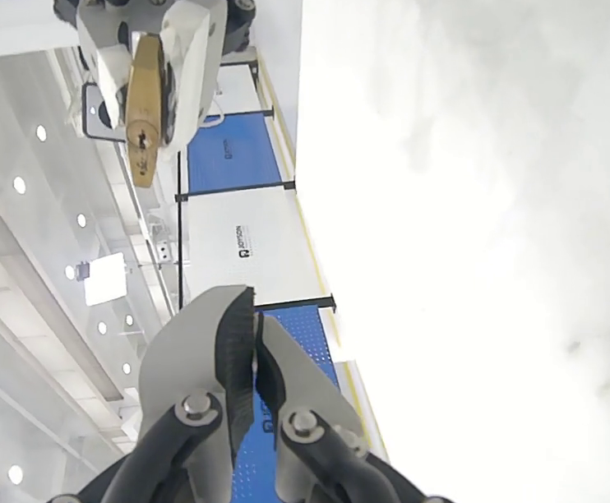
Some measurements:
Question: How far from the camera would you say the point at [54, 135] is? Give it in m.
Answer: 5.008m

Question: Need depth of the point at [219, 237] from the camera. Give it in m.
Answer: 3.350m

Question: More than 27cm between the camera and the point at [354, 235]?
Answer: Yes

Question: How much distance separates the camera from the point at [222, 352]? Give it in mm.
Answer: 100mm

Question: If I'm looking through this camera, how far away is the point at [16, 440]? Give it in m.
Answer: 3.677m

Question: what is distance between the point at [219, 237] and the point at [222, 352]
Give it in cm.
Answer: 332.9cm

